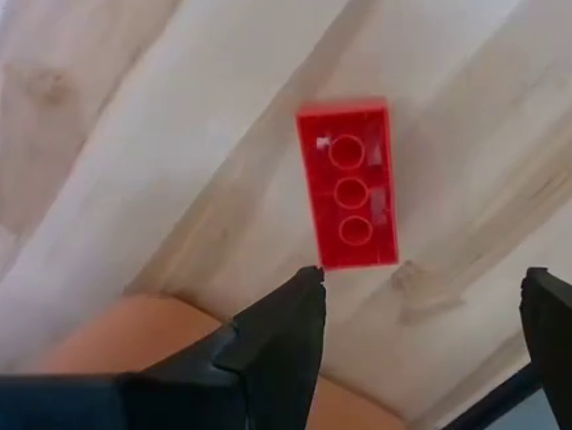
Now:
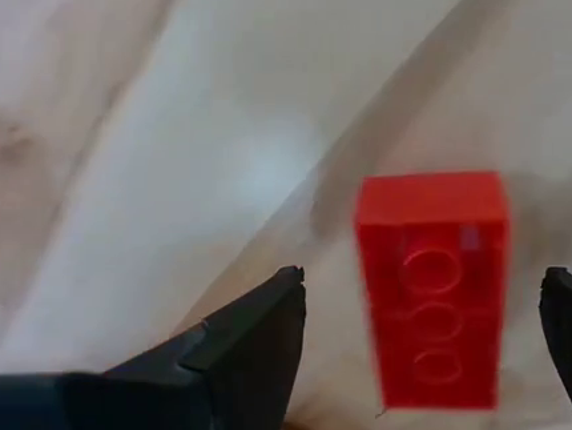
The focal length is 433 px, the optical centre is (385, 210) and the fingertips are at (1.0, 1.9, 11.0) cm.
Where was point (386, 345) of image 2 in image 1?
[321, 213]
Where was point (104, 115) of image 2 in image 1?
[127, 69]
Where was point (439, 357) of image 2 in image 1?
[356, 222]
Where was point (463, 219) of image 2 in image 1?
[365, 110]
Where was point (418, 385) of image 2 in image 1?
[344, 246]
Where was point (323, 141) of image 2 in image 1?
[276, 85]
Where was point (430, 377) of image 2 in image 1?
[351, 239]
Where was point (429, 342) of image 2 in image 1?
[348, 210]
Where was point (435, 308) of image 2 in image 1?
[350, 180]
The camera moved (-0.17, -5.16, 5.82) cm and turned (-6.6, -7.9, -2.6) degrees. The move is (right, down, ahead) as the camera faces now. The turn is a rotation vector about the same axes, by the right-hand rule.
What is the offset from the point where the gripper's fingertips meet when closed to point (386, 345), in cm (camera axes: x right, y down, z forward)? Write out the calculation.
Match in image 1: (321, 213)
Lens distortion: small
Without the rotation = (321, 213) rotated by (6.6, 7.9, 2.6) degrees = (382, 162)
Parallax in y = 162 - 345 = -183 px
Pixels from centre = 162 - 210 = -48 px
Depth = (focal length × move down - pixels from centre × move ahead) / parallax = (433 × (-5.16) - (-48) × 5.82) / (-183) = (-2234.28 - (-279.36)) / (-183) = -1954.92 / (-183) = 10.7 cm
Right of the camera = (x - centre x) × depth / focal length = (386 - 385) × 10.7 / 433 = 0.0 cm
Down from the camera = (y - centre y) × depth / focal length = (345 - 210) × 10.7 / 433 = 3.3 cm
Offset = (right, down, depth) - fingertips = (0.0, 3.3, 10.7) - (1.0, 1.9, 11.0) = (-1.0, 1.4, -0.3) cm
Between the fingers? maybe
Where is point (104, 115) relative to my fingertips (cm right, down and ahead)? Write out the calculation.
Match in image 1: (127, 69)
Lens distortion: small
Without the rotation = (127, 69) rotated by (6.6, 7.9, 2.6) degrees = (200, 13)
Parallax in y = 13 - 115 = -102 px
Pixels from centre = 13 - 210 = -197 px
Depth = (focal length × move down - pixels from centre × move ahead) / parallax = (433 × (-5.16) - (-197) × 5.82) / (-102) = (-2234.28 - (-1146.54)) / (-102) = -1087.74 / (-102) = 10.7 cm
Right of the camera = (x - centre x) × depth / focal length = (104 - 385) × 10.7 / 433 = -6.9 cm
Down from the camera = (y - centre y) × depth / focal length = (115 - 210) × 10.7 / 433 = -2.3 cm
Offset = (right, down, depth) - fingertips = (-6.9, -2.3, 10.7) - (1.0, 1.9, 11.0) = (-7.9, -4.2, -0.3) cm
Between the fingers? no
